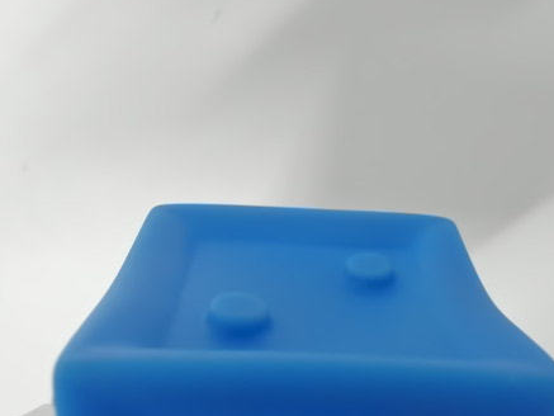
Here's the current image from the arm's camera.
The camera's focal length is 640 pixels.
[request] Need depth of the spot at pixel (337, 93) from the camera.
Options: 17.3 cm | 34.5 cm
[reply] 17.3 cm
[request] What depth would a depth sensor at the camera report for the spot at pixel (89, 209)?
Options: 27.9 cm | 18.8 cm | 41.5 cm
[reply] 18.8 cm
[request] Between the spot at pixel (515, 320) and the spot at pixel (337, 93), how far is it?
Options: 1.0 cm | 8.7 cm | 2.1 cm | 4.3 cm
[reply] 8.7 cm
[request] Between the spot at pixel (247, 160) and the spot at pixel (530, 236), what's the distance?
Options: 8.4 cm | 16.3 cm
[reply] 8.4 cm
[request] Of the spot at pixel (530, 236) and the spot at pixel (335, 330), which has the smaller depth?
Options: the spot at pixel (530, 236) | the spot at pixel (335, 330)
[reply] the spot at pixel (335, 330)
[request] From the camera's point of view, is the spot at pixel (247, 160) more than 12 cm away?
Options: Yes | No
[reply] Yes
